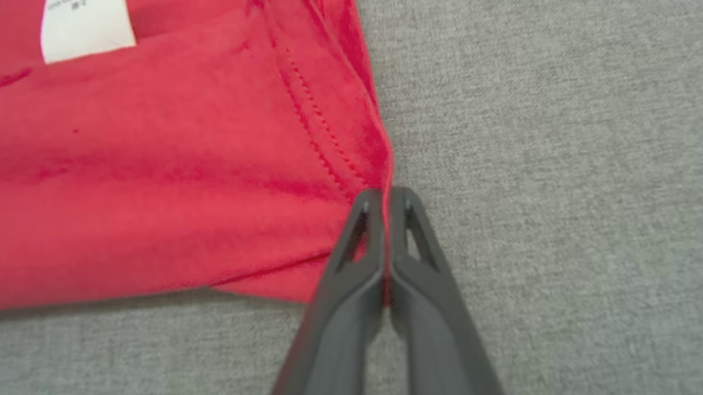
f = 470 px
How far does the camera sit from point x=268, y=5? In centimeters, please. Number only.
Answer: 14.4
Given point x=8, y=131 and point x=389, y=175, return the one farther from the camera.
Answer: point x=8, y=131
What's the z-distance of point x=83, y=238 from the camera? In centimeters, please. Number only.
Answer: 12.6
